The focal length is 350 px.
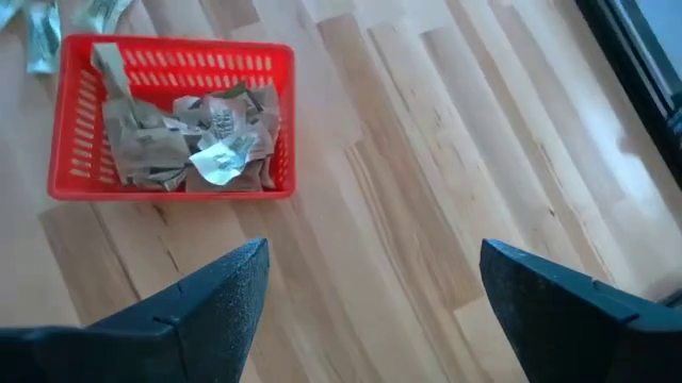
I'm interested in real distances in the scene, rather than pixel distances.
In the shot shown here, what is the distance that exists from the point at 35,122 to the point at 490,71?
396 mm

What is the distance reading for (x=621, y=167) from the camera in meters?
0.341

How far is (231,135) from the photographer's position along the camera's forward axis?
262 mm

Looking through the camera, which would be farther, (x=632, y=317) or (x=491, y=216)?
(x=491, y=216)

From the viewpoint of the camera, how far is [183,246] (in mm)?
272

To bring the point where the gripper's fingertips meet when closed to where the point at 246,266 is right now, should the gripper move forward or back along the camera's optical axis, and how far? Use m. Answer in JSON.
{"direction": "back", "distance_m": 0.022}

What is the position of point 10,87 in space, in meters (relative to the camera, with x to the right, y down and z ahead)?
(-0.265, -0.083, 0.271)

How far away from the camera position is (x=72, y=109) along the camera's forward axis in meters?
0.226

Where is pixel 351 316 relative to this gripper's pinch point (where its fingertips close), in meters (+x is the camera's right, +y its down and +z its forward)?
(-0.007, 0.083, 0.173)

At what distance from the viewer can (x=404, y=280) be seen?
29.3cm

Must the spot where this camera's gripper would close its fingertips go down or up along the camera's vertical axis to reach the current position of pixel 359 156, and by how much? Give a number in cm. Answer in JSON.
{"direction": "up", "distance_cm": 5.0}

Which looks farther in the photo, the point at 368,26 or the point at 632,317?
the point at 368,26

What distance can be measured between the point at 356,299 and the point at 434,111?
7.20 inches

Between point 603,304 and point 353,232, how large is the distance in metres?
0.233

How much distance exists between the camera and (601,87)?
1.159ft

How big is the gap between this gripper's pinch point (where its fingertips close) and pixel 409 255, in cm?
19.6

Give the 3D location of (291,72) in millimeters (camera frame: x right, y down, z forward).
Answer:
(-40, -87, 250)

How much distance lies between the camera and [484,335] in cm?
29.5

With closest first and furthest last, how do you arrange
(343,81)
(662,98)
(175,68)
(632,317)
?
1. (632,317)
2. (175,68)
3. (343,81)
4. (662,98)

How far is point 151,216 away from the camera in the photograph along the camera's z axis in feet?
0.891

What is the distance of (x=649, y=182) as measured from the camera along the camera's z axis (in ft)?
1.126

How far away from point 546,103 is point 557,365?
0.331 m

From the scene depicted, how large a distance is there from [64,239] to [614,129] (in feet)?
1.650

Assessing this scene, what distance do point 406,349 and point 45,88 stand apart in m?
0.360

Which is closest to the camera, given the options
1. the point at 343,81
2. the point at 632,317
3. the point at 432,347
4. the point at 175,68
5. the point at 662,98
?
the point at 632,317

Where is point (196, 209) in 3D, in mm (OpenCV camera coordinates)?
(-120, 13, 277)

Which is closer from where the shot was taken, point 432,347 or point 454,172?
point 432,347
